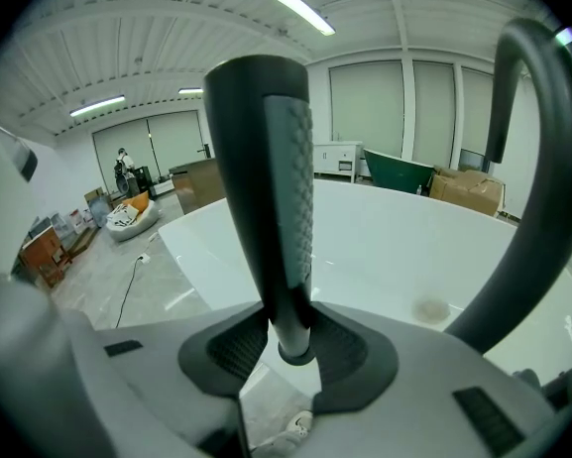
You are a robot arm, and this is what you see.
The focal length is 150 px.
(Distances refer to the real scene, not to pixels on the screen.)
straight-line distance the spot at (391, 115) to the spot at (322, 157) ... 169 centimetres.
the spot at (358, 252) distance from the spot at (205, 259) ... 66 centimetres.
the spot at (322, 157) depth ... 295 centimetres.
the spot at (205, 259) depth ... 32 centimetres.
the spot at (358, 252) distance from lens ... 69 centimetres.
depth to the spot at (192, 268) ... 29 centimetres.
the spot at (323, 121) to the spot at (192, 268) dist ... 403 centimetres.
farther from lens, the spot at (323, 121) or the spot at (186, 166) ... The spot at (323, 121).
